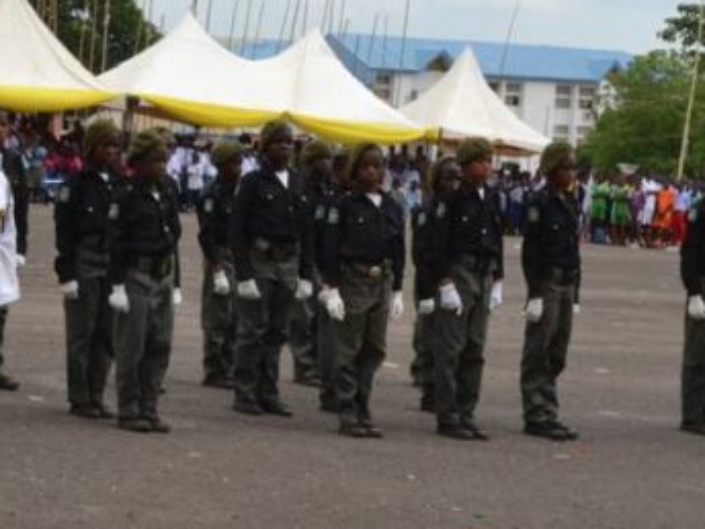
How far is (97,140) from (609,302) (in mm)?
15236

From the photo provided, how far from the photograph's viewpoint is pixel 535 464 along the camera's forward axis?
12.3 meters

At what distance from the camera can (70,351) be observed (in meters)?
12.8

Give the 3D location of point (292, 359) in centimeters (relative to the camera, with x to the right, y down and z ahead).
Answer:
(-50, 79, 1676)

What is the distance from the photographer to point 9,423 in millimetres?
12122

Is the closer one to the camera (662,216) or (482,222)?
(482,222)

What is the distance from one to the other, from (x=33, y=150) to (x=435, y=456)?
1245 inches

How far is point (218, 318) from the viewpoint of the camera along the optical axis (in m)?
15.3

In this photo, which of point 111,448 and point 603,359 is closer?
point 111,448

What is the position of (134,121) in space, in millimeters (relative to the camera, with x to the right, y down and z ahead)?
(-5547, -3621, 51134)

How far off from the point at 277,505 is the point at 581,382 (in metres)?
7.38

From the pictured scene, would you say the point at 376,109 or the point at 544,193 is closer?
the point at 544,193

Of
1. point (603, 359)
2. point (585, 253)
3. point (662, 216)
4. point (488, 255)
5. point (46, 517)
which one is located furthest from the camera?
point (662, 216)

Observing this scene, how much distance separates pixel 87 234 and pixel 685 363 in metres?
4.60

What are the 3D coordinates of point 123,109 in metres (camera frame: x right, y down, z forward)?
(-4.92, -3.33, 43.29)

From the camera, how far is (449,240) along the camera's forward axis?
44.2 feet

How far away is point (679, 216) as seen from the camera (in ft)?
163

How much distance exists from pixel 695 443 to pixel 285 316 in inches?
115

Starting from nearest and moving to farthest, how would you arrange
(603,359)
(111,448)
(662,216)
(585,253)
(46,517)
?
(46,517) → (111,448) → (603,359) → (585,253) → (662,216)

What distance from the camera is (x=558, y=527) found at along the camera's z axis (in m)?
10.1

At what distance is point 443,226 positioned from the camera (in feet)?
44.2

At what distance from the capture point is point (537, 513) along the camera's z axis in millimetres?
10518

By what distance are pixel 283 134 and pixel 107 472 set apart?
451cm
